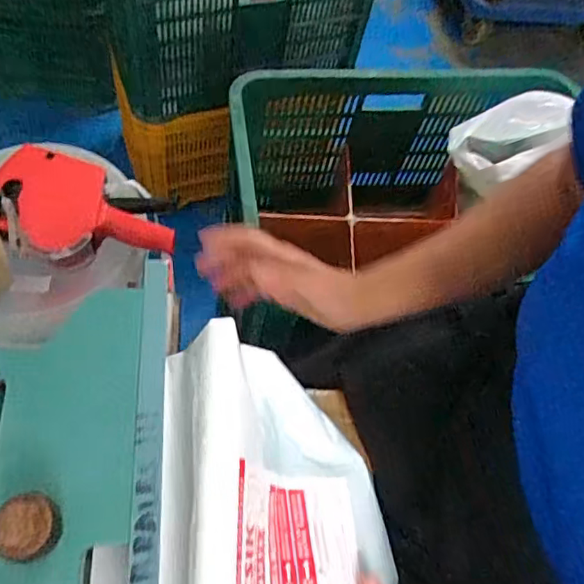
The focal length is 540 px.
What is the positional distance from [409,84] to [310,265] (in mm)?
488

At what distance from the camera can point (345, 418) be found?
0.537 metres

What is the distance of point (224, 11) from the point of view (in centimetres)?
93.2

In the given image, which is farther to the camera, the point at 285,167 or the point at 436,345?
the point at 285,167

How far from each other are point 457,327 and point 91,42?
1.232 m

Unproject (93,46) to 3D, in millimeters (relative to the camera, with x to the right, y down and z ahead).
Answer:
(-512, -635, 1317)

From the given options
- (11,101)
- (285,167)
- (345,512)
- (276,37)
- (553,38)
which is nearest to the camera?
(345,512)

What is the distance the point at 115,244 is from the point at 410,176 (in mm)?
586

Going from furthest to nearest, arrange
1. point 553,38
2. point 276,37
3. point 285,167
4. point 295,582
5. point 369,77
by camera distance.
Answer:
1. point 553,38
2. point 276,37
3. point 285,167
4. point 369,77
5. point 295,582

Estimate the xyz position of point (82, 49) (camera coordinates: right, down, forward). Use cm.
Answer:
(-54.4, -63.1, 132.2)

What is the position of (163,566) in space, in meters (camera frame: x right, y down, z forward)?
(-0.081, 0.170, 0.345)

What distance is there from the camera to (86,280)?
61.3 cm

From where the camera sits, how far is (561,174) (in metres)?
0.432

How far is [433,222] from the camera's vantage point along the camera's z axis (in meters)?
0.825

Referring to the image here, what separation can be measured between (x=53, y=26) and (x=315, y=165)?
32.58 inches

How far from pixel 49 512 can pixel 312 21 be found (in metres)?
0.987

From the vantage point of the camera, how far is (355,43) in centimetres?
109.3

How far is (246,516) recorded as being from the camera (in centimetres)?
31.6

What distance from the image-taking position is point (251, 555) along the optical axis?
0.311 metres

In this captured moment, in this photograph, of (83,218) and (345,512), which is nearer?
(345,512)

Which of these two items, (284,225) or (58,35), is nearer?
(284,225)

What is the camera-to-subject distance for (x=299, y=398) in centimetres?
39.9

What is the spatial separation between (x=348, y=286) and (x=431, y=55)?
63.32 inches
